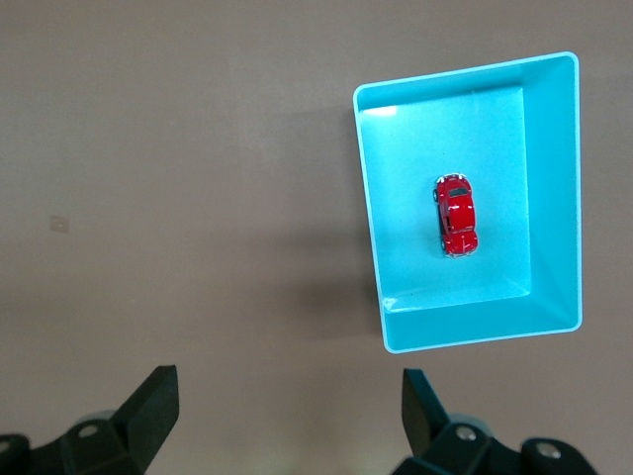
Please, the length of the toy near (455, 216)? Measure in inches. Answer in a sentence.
The estimated length of the toy near (455, 216) is 4.3 inches.
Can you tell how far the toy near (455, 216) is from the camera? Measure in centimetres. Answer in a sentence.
From the lens, the toy near (455, 216) is about 50.0 centimetres away.
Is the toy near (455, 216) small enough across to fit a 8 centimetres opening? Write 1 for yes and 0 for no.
1
